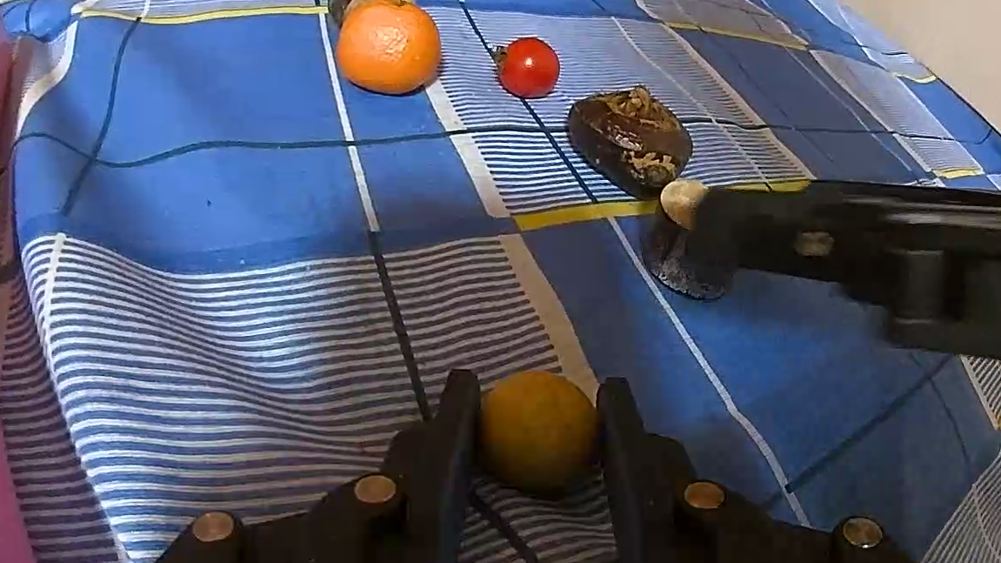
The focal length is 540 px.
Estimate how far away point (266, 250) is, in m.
0.135
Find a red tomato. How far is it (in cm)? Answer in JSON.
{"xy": [529, 69], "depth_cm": 21.0}
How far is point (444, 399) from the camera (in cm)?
10.4
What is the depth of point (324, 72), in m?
0.199
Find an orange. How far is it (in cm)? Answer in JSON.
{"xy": [389, 42], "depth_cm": 18.1}
